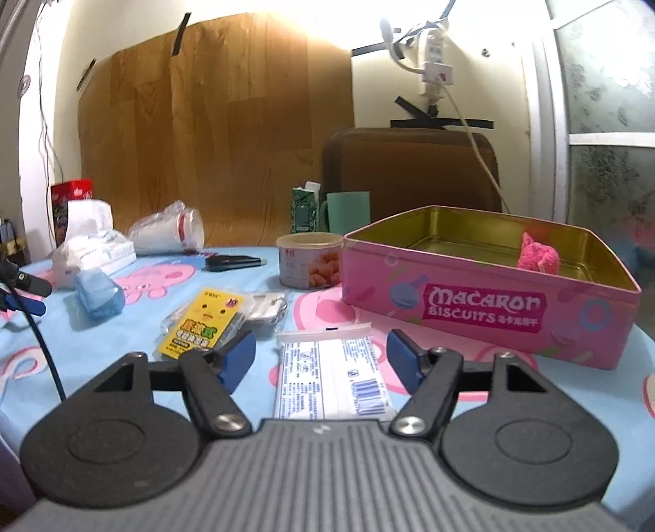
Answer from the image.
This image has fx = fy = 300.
Measured point to point, the spot at 440,160 and the flat white plastic packet seen at 331,375 are 0.491 m apart.
The depth of the spot at 226,150 is 0.593 m.
In the comparison between the spot at 530,156 and the spot at 103,454, the closer to the camera is the spot at 103,454.
The camera sees the flat white plastic packet seen at 331,375 at a depth of 0.188 m.
Of the spot at 405,355 and the pink macaron biscuit tin seen at 483,311, the camera is farther from the pink macaron biscuit tin seen at 483,311.
The spot at 440,160 has a depth from the camera of 0.531 m.
When the spot at 482,144 and the spot at 580,247 are compared by camera distance, the farther is the spot at 482,144.
